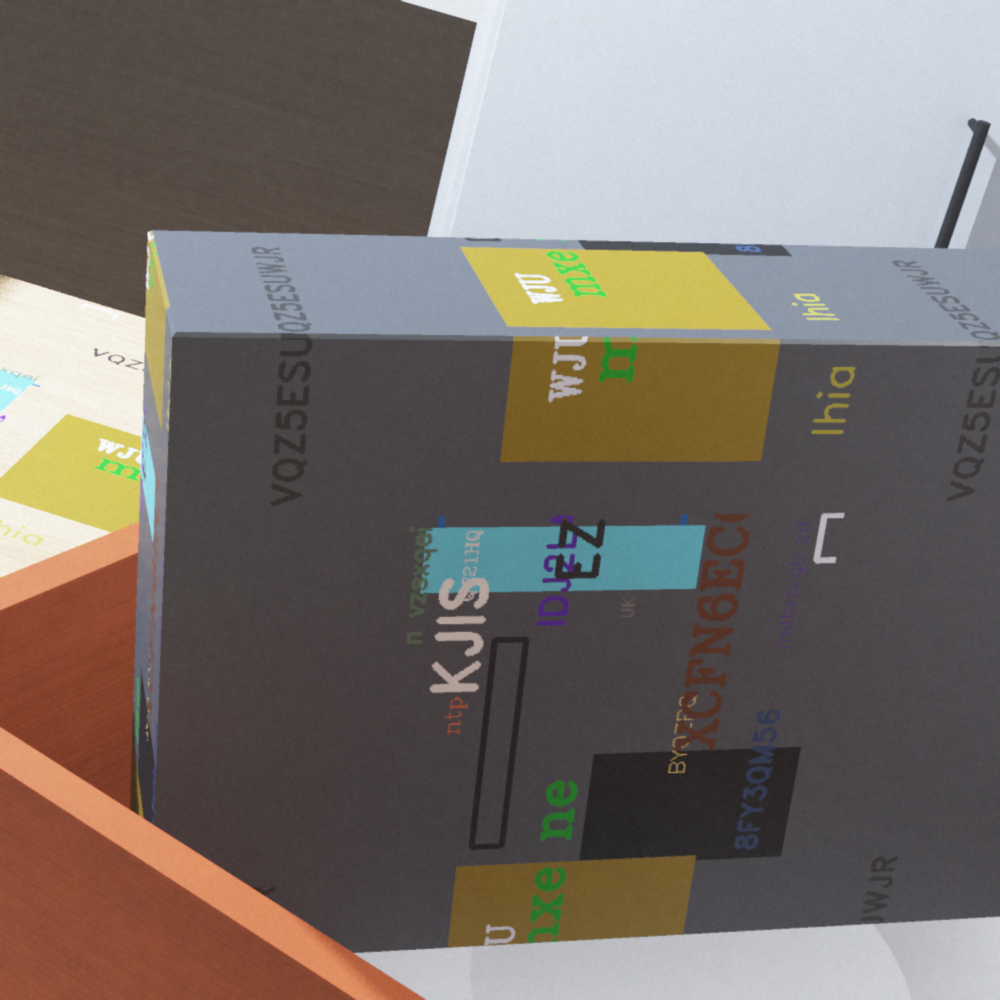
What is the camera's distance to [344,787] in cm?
48.7

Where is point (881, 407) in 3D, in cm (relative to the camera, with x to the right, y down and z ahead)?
(8.3, -2.0, 47.4)

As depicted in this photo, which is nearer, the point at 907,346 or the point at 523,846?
the point at 907,346

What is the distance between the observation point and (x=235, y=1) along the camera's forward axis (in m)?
4.662

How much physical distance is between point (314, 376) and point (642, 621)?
0.316 ft

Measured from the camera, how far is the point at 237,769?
0.479 metres

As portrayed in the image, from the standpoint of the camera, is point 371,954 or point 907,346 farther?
point 371,954

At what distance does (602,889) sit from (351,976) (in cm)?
9.9

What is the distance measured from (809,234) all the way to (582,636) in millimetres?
1371

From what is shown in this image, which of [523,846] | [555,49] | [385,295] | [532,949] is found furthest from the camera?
[555,49]

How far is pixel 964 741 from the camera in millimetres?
520

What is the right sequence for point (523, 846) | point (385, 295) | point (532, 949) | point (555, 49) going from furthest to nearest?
point (555, 49) → point (532, 949) → point (523, 846) → point (385, 295)

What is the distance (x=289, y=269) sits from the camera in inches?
18.55

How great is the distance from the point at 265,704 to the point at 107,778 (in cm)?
13.8

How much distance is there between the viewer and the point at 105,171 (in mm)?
3572

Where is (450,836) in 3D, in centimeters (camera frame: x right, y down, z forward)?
(-1.1, 7.7, 50.0)

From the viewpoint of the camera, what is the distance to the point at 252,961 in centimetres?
44.0

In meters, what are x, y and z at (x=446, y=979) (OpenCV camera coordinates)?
(-0.013, 0.117, 0.536)

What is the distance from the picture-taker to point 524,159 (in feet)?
5.831

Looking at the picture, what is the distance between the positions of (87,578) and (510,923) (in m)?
0.136

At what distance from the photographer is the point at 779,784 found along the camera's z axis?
20.22 inches

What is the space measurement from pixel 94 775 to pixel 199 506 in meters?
0.165
